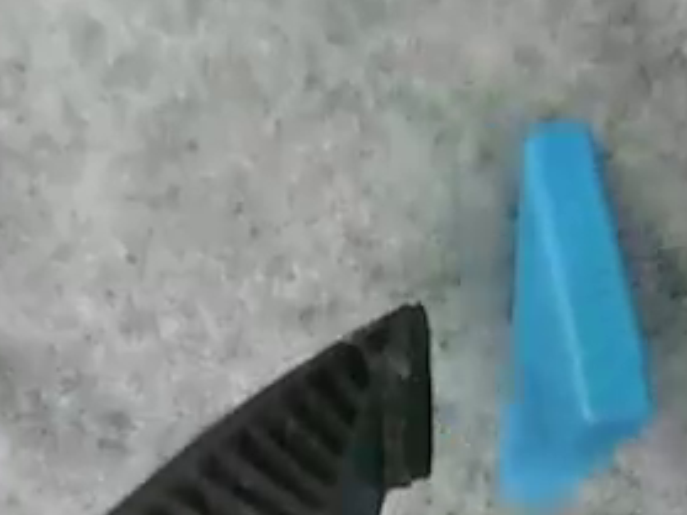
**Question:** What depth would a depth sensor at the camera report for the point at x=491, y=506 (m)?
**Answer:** 0.143

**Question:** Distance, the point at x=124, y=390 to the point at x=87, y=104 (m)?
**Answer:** 0.036

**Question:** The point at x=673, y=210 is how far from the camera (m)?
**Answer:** 0.128

